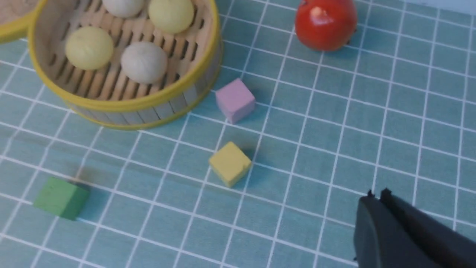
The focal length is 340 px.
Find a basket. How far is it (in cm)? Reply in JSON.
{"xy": [124, 104], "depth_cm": 36.7}
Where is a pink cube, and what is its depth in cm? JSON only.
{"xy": [235, 98], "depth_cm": 40.5}
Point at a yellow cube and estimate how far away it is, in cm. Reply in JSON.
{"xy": [230, 163], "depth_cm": 37.4}
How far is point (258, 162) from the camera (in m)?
0.412
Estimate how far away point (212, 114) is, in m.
0.436
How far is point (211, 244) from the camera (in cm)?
37.6
